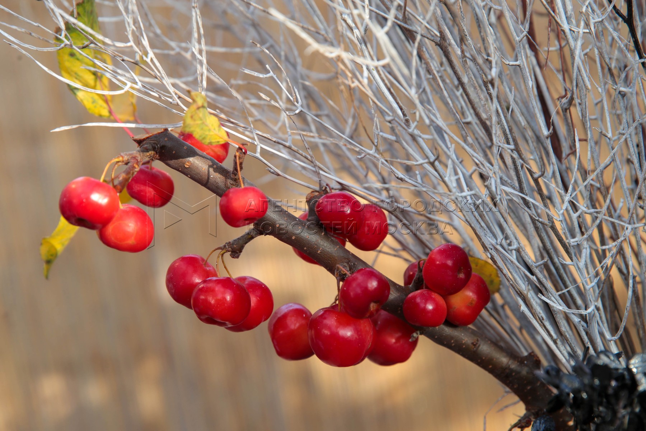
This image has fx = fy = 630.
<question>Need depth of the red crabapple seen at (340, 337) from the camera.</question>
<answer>The depth is 21cm.</answer>
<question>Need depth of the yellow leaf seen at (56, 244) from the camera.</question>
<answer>The depth is 22cm.</answer>
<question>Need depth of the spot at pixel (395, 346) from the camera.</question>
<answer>The depth is 23cm.</answer>
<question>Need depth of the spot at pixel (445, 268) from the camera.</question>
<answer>The depth is 21cm.</answer>
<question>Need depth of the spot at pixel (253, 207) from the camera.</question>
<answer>The depth is 19cm.</answer>
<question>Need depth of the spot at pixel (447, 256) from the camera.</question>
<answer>The depth is 21cm.</answer>
